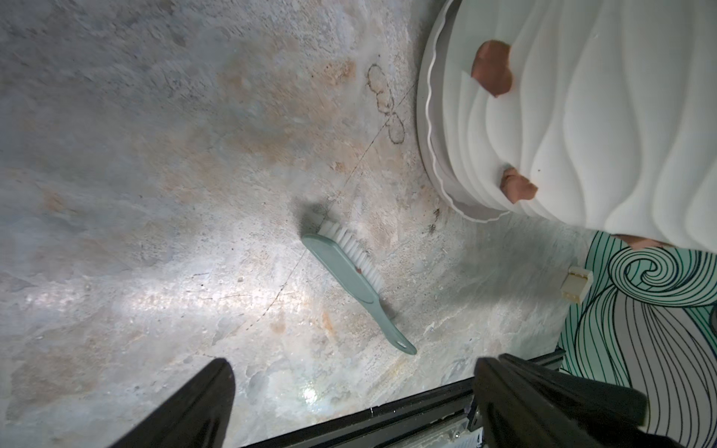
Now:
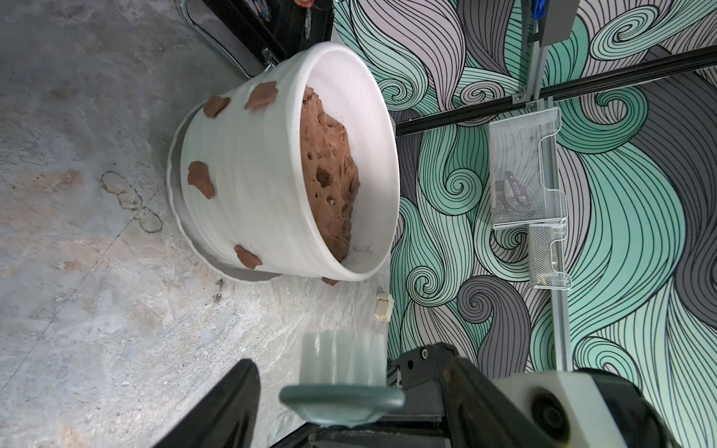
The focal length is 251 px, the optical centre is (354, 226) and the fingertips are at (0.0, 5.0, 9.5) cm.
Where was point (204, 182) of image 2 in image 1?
[495, 71]
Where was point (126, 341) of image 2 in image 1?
[365, 251]
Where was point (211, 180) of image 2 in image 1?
[510, 68]
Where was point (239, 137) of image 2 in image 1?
out of view
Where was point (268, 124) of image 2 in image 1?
out of view
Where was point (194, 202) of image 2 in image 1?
[459, 104]
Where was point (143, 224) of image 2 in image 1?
[391, 133]
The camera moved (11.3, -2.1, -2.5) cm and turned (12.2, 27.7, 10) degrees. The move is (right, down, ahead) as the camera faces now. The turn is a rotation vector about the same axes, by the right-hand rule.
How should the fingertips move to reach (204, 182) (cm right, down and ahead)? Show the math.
Match in image 1: (495, 71)
Lens distortion: small
Corrected for the turn = (495, 71) rotated by (-12.2, -27.7, -10) degrees = (337, 141)
Shift in x = 337 − 204 = 133 px
Pixels from centre = 337 − 354 = -17 px
Depth = (focal length × move right − pixels from centre × move ahead) / shift = (251 × 11.3 − (-17) × (-2.5)) / 133 = (2836.3 − 42.5) / 133 = 2793.8 / 133 = 21.0 cm
Right of the camera ≈ -12.5 cm
Down from the camera ≈ -3.5 cm
Offset = (right, down, depth) − fingertips = (-12.5, -3.5, 21.0) − (0.0, 5.0, 9.5) = (-12.5, -8.5, 11.5) cm
If I closed now, would that point be between the fingertips? no
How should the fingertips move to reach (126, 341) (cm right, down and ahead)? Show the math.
Match in image 1: (365, 251)
Lens distortion: small
Corrected for the turn = (365, 251) rotated by (-12.2, -27.7, -10) degrees = (244, 323)
Shift in x = 244 − 126 = 118 px
Pixels from centre = 244 − 354 = -110 px
Depth = (focal length × move right − pixels from centre × move ahead) / shift = (251 × 11.3 − (-110) × (-2.5)) / 118 = (2836.3 − 275) / 118 = 2561.3 / 118 = 21.7 cm
Right of the camera ≈ -19.8 cm
Down from the camera ≈ 9.2 cm
Offset = (right, down, depth) − fingertips = (-19.8, 9.2, 21.7) − (0.0, 5.0, 9.5) = (-19.8, 4.2, 12.2) cm
If I closed now, would that point be between the fingertips? no
